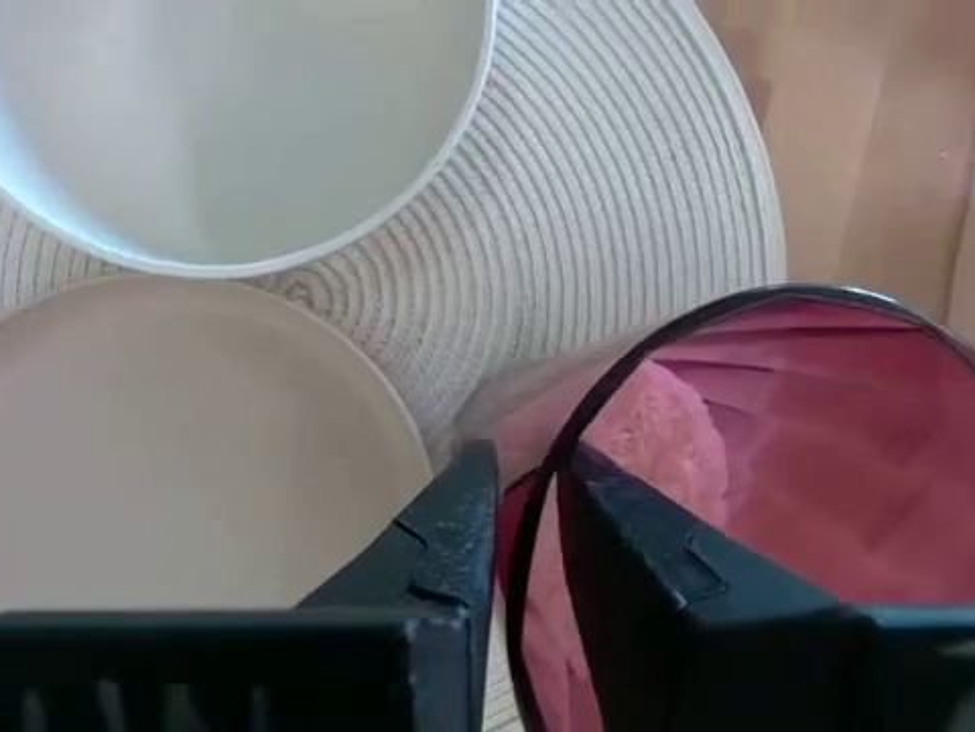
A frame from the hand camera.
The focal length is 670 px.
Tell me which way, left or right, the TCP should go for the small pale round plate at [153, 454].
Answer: Left.
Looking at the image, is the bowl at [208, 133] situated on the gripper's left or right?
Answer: Left.
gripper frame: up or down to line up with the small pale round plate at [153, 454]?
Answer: Down.
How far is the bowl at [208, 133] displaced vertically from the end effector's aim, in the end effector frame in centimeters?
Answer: 5.1 cm up.
